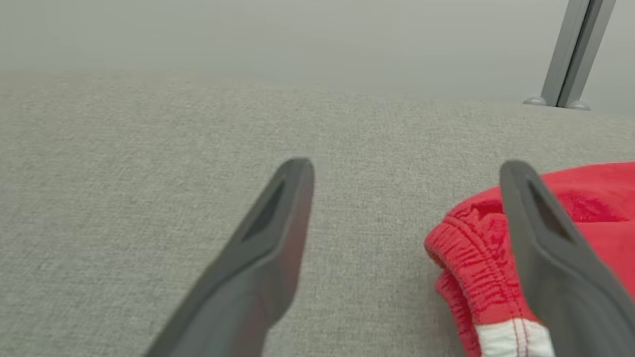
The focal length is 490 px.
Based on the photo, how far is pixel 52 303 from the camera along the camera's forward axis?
24.2 centimetres

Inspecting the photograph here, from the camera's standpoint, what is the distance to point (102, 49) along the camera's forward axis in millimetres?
787

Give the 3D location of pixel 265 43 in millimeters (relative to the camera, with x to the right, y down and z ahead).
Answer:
(-73, -198, 734)

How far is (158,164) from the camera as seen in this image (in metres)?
0.328

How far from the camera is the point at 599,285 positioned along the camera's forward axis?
68 millimetres

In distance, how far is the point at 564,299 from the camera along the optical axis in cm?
6.9

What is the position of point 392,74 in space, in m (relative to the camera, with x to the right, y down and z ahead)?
(0.110, -0.157, 0.725)

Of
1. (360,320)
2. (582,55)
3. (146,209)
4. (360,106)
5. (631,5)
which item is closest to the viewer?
(360,320)

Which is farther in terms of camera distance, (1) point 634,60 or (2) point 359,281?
(1) point 634,60

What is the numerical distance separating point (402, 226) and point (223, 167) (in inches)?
4.73

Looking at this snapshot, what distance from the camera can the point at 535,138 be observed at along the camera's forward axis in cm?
35.8

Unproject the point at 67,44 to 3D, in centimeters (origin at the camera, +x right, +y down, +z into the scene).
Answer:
(-36.3, -20.1, 79.5)

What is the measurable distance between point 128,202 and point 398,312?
16.3 cm

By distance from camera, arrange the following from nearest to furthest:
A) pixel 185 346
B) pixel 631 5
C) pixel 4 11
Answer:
pixel 185 346 < pixel 631 5 < pixel 4 11

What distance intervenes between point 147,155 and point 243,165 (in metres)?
0.062

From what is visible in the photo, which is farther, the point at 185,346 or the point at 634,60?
the point at 634,60

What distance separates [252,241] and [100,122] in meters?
0.327

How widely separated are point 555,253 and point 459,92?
68.2 centimetres

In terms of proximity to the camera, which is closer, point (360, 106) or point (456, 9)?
point (360, 106)

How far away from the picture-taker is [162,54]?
0.774 meters

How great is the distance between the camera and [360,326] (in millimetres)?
222

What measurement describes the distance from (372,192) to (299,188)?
204 mm

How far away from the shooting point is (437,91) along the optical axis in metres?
0.727
